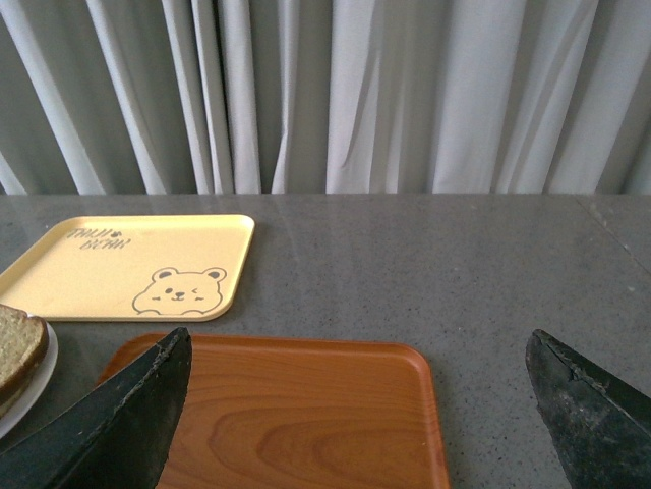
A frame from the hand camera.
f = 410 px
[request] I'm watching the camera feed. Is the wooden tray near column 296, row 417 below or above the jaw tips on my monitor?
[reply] The wooden tray near column 296, row 417 appears below the jaw tips in the frame.
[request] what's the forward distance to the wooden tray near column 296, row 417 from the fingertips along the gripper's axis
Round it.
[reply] Still 15 centimetres.
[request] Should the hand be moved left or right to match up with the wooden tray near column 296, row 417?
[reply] Easy: left.
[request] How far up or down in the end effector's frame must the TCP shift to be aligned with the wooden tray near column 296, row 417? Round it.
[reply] It's 23 centimetres down in the gripper's frame.
